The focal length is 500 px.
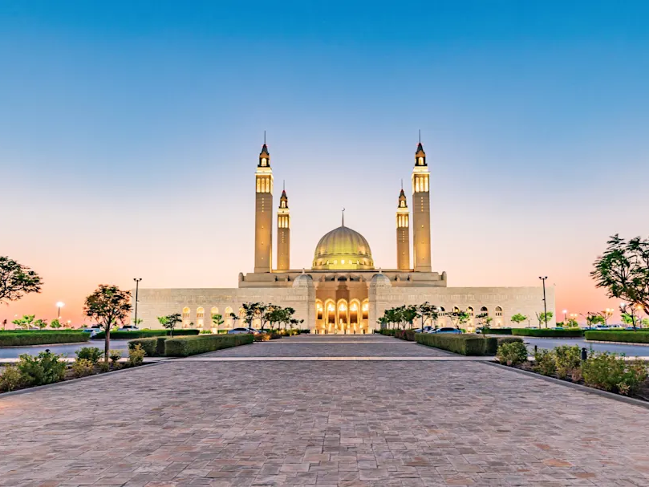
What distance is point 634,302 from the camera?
10.9 meters

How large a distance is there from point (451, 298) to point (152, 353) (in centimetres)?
6205

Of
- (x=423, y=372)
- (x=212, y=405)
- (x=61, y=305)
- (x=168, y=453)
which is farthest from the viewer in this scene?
(x=61, y=305)

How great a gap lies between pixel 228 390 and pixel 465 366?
365 inches

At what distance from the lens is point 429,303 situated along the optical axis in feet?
257

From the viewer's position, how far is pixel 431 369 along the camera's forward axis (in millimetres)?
15951

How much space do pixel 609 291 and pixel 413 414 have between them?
6131 mm

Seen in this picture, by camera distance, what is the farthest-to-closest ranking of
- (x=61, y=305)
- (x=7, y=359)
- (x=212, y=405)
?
(x=61, y=305) → (x=7, y=359) → (x=212, y=405)

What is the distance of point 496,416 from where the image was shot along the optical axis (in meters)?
8.02

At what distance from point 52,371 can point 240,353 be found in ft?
41.6

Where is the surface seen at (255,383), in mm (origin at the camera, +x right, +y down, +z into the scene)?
(-1699, 3491, 12398)

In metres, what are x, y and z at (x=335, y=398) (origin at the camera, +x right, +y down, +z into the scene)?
(0.24, 3.14, 10.06)

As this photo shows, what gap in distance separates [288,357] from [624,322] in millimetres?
65359

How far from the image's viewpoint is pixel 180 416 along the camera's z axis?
26.8 feet

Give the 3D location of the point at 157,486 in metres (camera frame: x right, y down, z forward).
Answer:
(-1.57, 2.29, 4.74)

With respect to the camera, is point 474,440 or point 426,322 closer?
point 474,440

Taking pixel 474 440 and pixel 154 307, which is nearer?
pixel 474 440

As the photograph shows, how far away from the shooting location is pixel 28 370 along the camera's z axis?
12.3 m

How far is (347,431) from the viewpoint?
278 inches

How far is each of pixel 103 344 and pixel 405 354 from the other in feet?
89.0

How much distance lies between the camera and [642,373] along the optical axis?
10.5 m

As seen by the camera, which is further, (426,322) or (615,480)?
(426,322)

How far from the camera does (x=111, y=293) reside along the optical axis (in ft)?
61.0
